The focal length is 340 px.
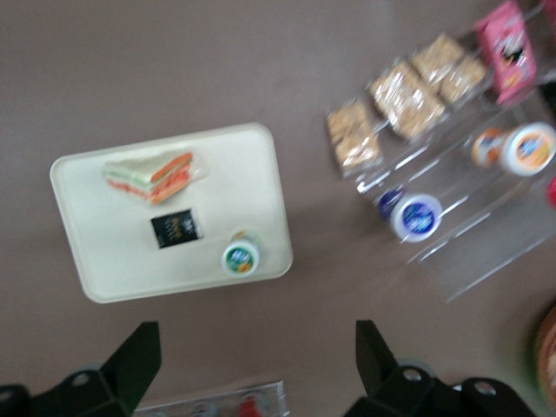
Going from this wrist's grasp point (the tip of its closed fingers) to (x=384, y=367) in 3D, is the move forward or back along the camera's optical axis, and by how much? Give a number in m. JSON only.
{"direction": "back", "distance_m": 0.051}

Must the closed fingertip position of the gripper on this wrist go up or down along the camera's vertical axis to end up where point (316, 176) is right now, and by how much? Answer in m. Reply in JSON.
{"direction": "up", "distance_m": 0.108}

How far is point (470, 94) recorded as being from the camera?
1.622 ft

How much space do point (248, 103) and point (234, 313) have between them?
37.4 cm

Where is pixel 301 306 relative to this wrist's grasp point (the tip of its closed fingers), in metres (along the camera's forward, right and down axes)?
(0.462, 0.047, 0.126)

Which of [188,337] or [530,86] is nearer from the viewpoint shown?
[530,86]

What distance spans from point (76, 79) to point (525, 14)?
71.9 centimetres

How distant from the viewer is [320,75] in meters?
0.54

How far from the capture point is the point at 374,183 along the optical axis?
57.1 cm

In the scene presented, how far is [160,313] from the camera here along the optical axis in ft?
2.03

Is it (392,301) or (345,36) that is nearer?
(345,36)

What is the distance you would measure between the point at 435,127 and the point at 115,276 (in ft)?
2.02

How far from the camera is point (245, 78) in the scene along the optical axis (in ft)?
1.77

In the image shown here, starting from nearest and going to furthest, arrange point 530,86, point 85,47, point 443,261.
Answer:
point 530,86 < point 85,47 < point 443,261

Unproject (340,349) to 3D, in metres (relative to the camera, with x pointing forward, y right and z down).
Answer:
(0.635, 0.113, 0.268)

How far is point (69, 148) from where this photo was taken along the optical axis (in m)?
0.56

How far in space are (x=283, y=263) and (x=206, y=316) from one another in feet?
0.58

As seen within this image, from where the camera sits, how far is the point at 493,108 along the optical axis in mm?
539

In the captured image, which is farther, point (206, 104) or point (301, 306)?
point (301, 306)

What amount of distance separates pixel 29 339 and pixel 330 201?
621 mm

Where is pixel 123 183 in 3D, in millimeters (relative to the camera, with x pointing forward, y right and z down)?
(508, -241, -39)

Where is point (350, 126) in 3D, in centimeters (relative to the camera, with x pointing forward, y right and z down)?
(51.8, 10.6, -12.8)

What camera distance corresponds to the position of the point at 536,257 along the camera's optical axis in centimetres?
59.8

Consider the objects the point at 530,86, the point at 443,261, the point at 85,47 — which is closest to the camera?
the point at 530,86

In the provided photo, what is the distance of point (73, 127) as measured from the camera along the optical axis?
0.55 metres

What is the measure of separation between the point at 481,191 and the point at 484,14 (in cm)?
28.1

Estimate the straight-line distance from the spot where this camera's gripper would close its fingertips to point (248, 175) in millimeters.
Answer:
430
